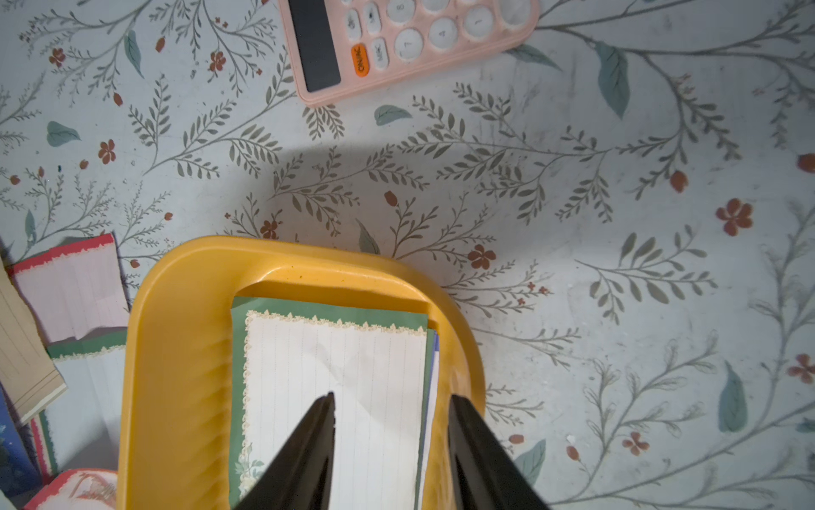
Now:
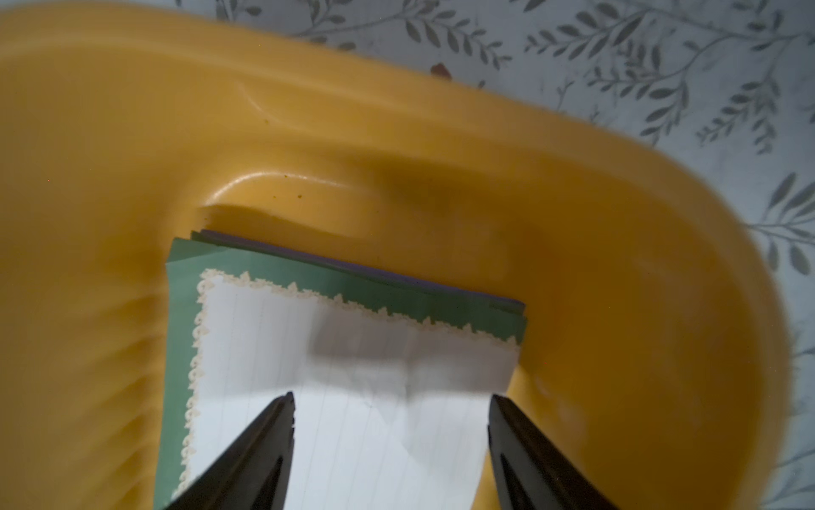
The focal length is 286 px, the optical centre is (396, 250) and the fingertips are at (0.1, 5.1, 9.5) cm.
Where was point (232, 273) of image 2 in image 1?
[260, 311]
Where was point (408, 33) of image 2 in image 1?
[370, 177]
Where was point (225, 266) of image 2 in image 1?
[257, 307]
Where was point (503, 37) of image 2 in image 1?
[423, 173]
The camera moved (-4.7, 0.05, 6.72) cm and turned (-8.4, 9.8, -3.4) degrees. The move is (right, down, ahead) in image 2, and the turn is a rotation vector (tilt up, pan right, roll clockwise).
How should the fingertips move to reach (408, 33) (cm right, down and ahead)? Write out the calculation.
In image 1: (370, 177)
Lens distortion: small
Without the rotation = (370, 177) rotated by (8.4, -9.8, 3.4) degrees = (323, 124)
Parallax in y = 124 - 33 = 91 px
Pixels from centre = 124 - 250 = -126 px
Depth = (focal length * move down - pixels from centre * move ahead) / parallax = (286 * 0.05 - (-126) * 6.72) / 91 = (14.3 - (-846.72)) / 91 = 861.02 / 91 = 9.5 cm
Right of the camera ≈ 0.4 cm
Down from the camera ≈ -6.7 cm
Offset = (right, down, depth) - fingertips = (0.4, -6.7, 9.5) - (0.1, 5.1, 9.5) = (0.3, -11.8, 0.0) cm
Would the fingertips close on that exact spot? no
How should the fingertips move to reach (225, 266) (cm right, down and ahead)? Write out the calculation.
In image 1: (257, 307)
Lens distortion: small, but non-square pixels can throw off triangulation
Estimated depth ≈ 10.0 cm
Right of the camera = (x - centre x) * depth / focal length = (225 - 396) * 10.0 / 286 = -6.0 cm
Down from the camera = (y - centre y) * depth / focal length = (266 - 250) * 10.0 / 286 = 0.6 cm
Offset = (right, down, depth) - fingertips = (-6.0, 0.6, 10.0) - (0.1, 5.1, 9.5) = (-6.1, -4.5, 0.5) cm
Would the fingertips close on that exact spot? no
